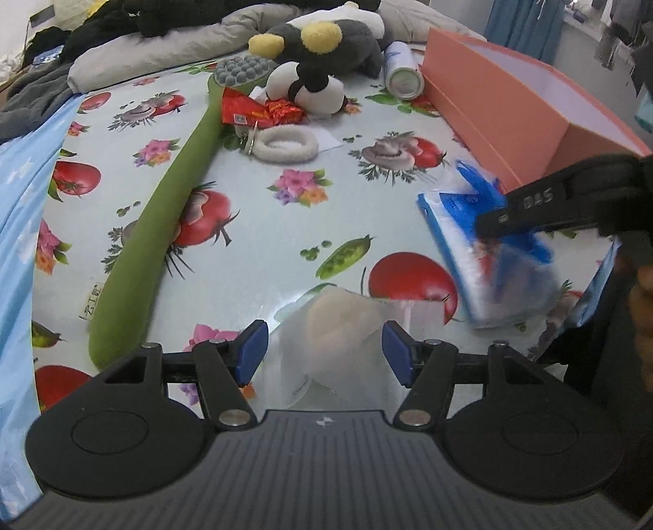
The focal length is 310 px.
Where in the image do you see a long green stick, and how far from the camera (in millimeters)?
(163,212), 214 millimeters

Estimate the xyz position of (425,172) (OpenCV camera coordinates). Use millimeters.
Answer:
(106, -90, 306)

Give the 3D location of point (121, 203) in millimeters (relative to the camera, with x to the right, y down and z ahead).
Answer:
(-199, -52, 245)

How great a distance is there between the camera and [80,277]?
7.01 inches

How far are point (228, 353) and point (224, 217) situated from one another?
16.8 cm

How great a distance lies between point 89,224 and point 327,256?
0.221 m

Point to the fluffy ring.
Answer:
[288,145]

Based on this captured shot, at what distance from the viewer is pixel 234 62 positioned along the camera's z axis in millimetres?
354

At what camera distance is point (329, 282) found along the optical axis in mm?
213

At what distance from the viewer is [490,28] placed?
1.678 metres

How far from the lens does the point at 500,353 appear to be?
0.082 meters

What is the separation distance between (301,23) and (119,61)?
1.258 feet

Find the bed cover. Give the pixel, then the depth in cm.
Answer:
(253, 228), 23.8 cm

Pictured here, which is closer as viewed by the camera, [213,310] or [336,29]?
[213,310]

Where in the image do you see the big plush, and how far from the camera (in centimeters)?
(327,45), 34.6 centimeters

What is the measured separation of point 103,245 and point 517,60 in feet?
2.283

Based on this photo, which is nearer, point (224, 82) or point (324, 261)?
point (324, 261)

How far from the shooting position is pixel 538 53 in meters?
1.478

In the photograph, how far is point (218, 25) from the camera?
482 mm

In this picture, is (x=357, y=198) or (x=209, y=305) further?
(x=357, y=198)

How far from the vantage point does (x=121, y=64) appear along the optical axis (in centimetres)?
41.7
